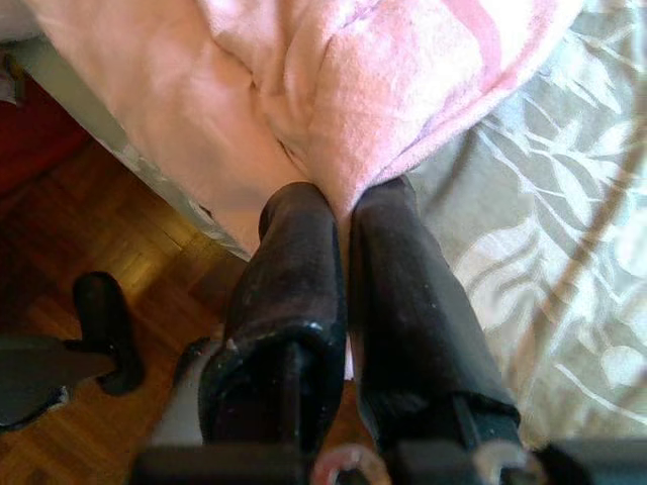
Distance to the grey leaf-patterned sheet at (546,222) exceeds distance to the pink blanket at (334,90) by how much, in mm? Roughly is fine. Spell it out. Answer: One hundred seventy millimetres
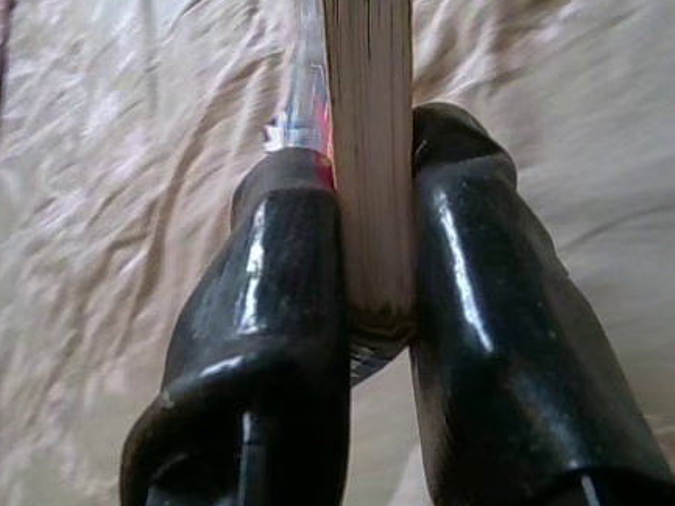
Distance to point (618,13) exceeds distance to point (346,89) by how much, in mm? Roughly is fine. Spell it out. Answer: Two hundred thirteen millimetres
